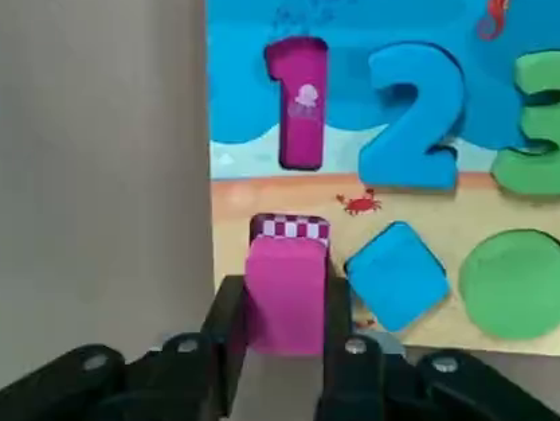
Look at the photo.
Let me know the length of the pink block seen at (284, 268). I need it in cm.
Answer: 3.1 centimetres
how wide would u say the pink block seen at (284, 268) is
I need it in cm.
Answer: 2.0 centimetres
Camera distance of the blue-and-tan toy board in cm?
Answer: 11.5 centimetres
